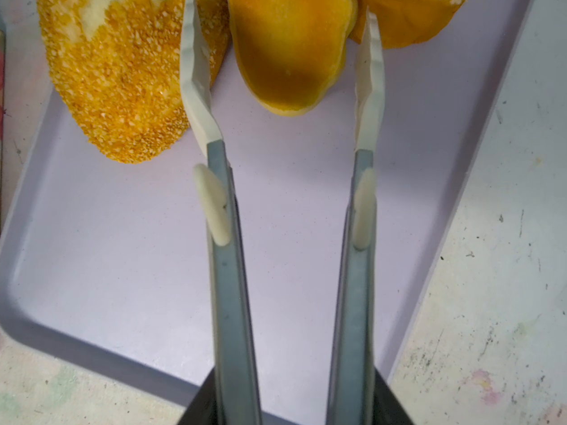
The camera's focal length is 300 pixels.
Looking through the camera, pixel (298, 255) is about 21.0 cm away.
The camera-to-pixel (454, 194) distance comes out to 20.8 cm.
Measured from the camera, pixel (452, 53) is 20.3 cm away.
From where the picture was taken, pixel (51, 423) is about 22.2 cm away.
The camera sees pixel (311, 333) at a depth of 21.4 cm.
